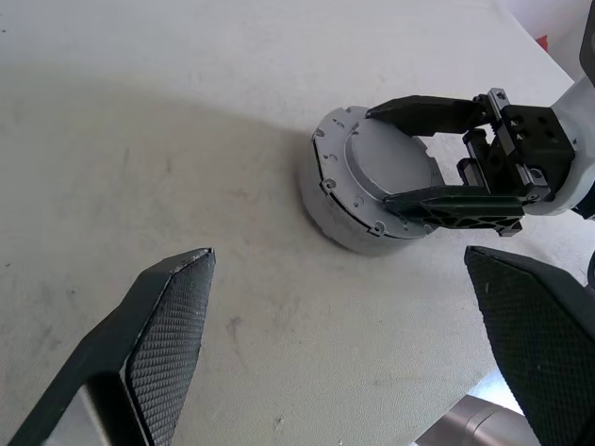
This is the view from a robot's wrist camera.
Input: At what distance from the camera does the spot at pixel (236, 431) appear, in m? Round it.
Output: 0.16 m.
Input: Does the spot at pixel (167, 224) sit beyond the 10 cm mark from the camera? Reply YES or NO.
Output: YES.
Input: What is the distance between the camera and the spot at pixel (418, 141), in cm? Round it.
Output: 23 cm.
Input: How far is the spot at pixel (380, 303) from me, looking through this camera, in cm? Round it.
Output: 21 cm.
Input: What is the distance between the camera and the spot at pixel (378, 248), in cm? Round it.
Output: 21 cm.
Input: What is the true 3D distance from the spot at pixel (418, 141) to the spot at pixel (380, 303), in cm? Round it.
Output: 10 cm.
